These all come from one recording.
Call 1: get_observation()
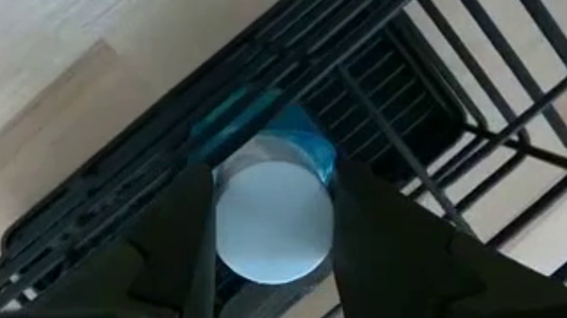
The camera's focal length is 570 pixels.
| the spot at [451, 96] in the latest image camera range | 22cm |
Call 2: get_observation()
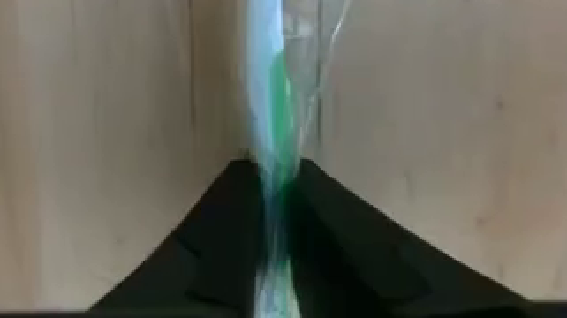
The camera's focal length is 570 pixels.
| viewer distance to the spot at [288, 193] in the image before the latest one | 10cm |
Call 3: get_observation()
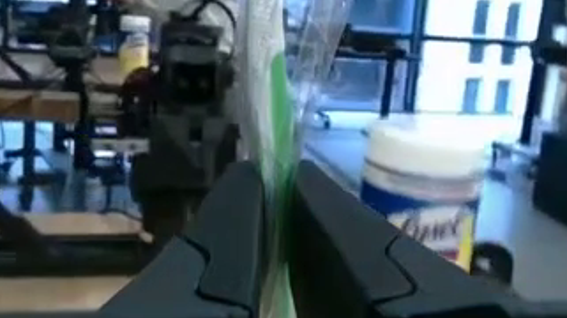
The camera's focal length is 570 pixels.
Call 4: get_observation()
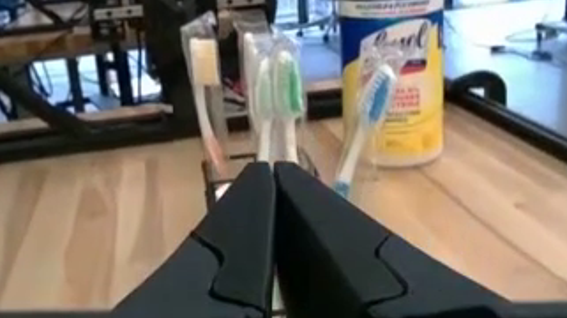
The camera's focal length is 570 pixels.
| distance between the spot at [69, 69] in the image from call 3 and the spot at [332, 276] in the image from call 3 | 177cm |
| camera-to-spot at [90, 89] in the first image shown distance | 20cm |
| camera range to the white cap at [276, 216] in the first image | 10cm |
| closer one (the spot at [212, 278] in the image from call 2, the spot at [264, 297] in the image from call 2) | the spot at [212, 278] in the image from call 2 |
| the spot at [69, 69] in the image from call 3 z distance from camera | 169cm |
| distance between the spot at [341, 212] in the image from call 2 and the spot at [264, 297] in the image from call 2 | 2cm |
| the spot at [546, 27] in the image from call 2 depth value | 10cm |
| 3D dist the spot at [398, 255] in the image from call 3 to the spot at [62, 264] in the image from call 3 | 62cm |
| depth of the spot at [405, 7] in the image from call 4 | 58cm |
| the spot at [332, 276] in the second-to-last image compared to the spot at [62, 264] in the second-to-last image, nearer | the spot at [332, 276] in the second-to-last image |
